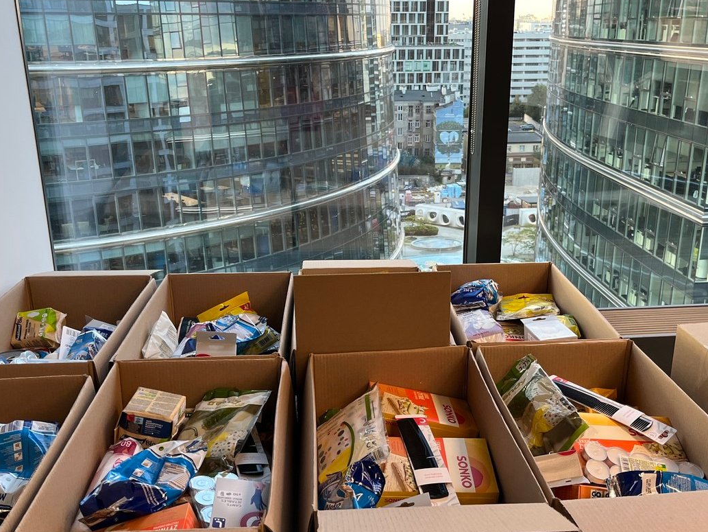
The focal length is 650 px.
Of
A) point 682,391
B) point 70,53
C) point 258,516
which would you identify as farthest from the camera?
point 70,53

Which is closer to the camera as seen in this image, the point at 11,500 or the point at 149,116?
the point at 11,500

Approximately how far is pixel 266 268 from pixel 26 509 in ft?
4.74

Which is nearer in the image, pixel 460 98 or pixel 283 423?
pixel 283 423

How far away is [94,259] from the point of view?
2.34 meters

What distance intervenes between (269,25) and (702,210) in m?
1.68

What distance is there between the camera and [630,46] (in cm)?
223

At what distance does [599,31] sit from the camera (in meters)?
2.23

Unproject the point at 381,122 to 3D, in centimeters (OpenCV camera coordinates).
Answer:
(10, -51, 234)

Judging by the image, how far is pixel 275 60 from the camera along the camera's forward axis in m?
2.19

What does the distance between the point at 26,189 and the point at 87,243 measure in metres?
0.30

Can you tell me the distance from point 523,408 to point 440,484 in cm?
30

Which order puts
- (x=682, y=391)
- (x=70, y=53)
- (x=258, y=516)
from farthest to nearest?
(x=70, y=53) > (x=682, y=391) > (x=258, y=516)

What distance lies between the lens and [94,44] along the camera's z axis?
212cm

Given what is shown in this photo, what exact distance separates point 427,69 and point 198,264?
3.52 feet

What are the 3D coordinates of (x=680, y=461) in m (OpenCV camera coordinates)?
(0.67, 0.40, 1.31)

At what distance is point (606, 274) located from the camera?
250 cm

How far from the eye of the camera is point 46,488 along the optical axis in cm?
110

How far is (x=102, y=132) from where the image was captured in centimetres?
220

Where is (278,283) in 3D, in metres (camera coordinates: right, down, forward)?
(-0.23, 0.06, 2.02)

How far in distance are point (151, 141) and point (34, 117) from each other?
36cm

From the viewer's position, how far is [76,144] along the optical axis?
220 cm
